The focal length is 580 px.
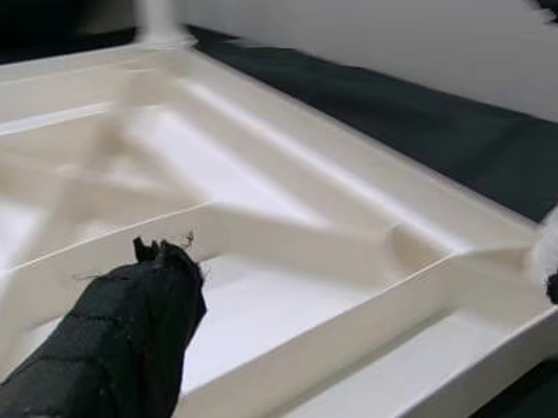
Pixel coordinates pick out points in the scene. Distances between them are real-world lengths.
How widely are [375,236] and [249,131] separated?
0.157 meters

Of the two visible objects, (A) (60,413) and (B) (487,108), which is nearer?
(A) (60,413)

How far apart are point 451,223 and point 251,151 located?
0.534 ft

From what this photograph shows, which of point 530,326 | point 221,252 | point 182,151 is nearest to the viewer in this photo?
point 530,326

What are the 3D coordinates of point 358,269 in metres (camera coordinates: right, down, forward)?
(0.039, 0.030, 0.287)

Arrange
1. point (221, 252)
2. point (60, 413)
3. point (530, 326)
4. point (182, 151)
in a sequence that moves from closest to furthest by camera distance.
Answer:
point (60, 413) < point (530, 326) < point (221, 252) < point (182, 151)

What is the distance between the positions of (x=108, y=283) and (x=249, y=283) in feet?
0.647

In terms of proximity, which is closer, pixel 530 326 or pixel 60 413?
pixel 60 413

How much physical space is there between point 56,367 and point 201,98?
16.59 inches

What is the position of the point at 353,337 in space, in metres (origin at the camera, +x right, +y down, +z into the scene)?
(0.030, 0.052, 0.233)

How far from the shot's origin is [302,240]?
0.983 ft

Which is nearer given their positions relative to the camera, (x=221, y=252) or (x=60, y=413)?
(x=60, y=413)

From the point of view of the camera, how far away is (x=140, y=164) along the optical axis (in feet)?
1.345

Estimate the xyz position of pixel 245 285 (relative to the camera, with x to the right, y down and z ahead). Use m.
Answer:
(-0.016, 0.036, 0.283)

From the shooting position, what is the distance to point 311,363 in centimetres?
22.5

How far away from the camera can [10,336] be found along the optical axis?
0.802 ft

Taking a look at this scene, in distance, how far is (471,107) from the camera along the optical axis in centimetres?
52.7

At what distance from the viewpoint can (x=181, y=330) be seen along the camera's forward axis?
96mm

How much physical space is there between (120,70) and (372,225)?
11.66 inches

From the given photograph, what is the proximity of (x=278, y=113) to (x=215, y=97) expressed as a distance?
72 mm

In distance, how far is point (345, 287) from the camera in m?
0.282

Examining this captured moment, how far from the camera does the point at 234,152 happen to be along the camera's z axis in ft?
1.372

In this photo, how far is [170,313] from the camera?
91mm
